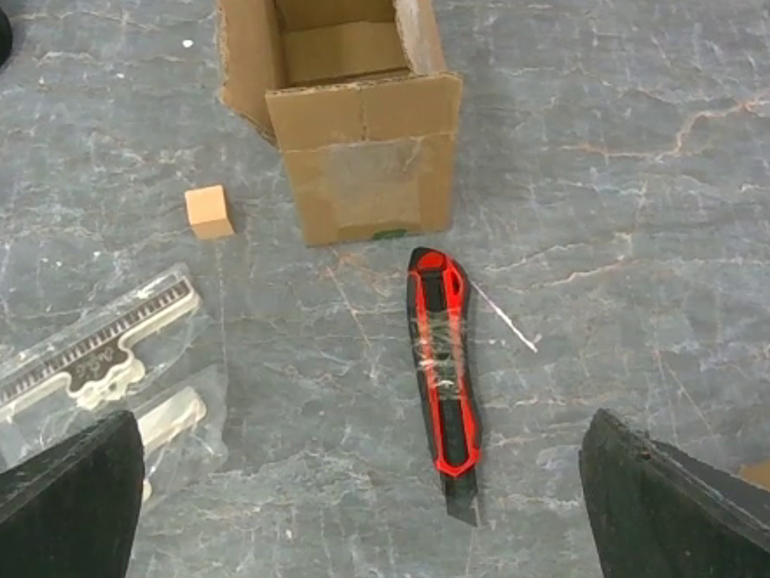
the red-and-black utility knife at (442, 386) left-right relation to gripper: Right.
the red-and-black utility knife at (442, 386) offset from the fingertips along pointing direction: 18 cm.
